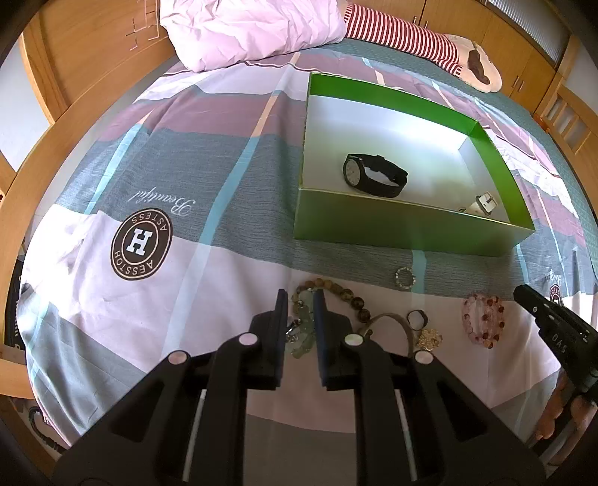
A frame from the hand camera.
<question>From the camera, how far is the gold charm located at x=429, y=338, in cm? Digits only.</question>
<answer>16.8</answer>
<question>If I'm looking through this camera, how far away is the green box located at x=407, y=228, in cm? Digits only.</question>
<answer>17.3</answer>
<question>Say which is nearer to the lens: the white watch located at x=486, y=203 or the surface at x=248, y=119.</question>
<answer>white watch located at x=486, y=203</answer>
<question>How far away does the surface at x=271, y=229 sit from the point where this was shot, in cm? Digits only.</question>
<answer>20.7</answer>
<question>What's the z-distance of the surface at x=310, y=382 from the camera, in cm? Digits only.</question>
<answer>14.9</answer>
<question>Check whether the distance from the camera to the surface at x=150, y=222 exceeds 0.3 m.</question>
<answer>nope</answer>
